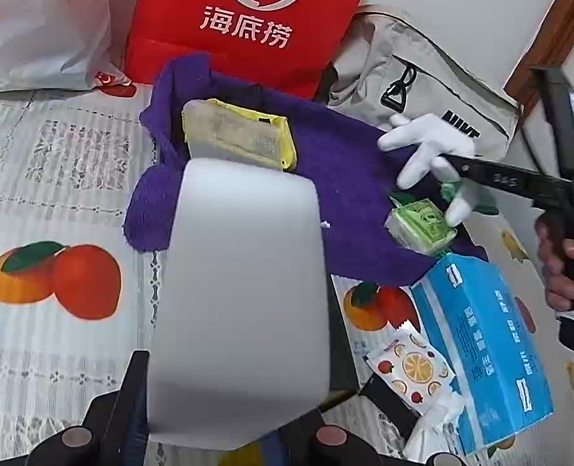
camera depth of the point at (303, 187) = 83 millimeters
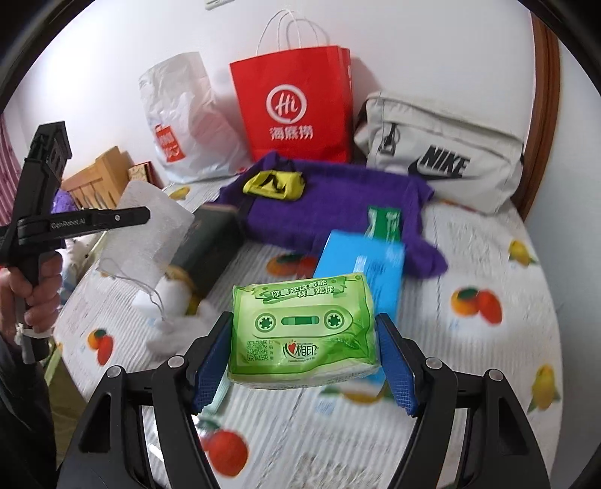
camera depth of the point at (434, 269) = 266 millimeters
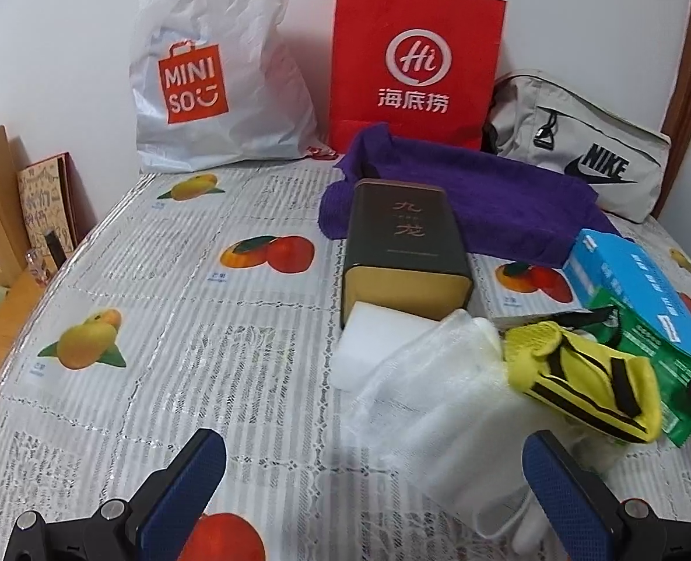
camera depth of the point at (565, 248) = 308 millimeters
